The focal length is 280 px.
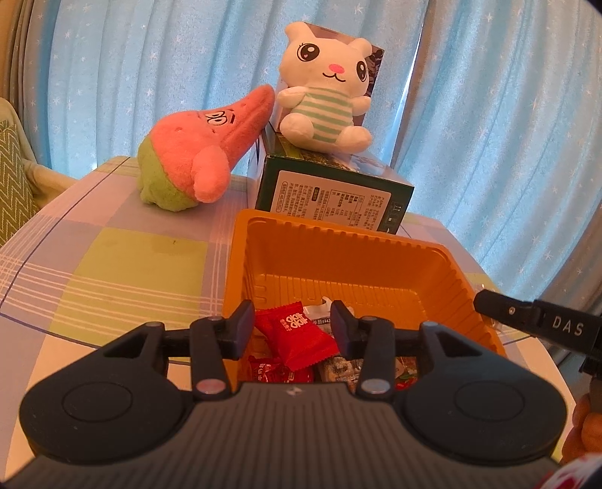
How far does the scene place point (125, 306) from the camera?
0.762ft

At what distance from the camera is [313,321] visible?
0.226 metres

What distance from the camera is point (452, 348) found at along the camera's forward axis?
0.075 meters

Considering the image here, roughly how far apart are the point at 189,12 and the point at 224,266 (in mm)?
630

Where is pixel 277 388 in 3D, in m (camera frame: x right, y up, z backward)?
(-0.004, -0.035, -0.059)

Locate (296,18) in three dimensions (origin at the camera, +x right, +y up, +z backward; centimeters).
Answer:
(0.6, 51.5, -51.2)

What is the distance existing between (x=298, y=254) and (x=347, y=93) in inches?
8.20

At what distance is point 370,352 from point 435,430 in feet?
0.114

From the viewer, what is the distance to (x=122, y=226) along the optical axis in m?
0.327

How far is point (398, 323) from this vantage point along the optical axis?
11.99 inches

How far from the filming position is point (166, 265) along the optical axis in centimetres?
29.6

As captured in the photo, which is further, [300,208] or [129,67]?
[129,67]

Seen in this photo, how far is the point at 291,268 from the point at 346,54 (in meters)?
0.278

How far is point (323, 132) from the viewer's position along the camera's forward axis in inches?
12.69

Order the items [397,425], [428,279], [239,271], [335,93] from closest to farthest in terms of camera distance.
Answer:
[397,425], [239,271], [335,93], [428,279]

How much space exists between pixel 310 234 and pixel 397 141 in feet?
1.343

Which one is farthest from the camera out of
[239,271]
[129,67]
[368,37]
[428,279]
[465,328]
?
[129,67]

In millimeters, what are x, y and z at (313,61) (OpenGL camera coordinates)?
(24, 215, -292)

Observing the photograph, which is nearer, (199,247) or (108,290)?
(108,290)

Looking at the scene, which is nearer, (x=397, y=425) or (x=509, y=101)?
(x=397, y=425)

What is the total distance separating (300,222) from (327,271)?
0.071 metres

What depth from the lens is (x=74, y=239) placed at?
0.275 m

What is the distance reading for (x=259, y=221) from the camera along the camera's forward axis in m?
0.288
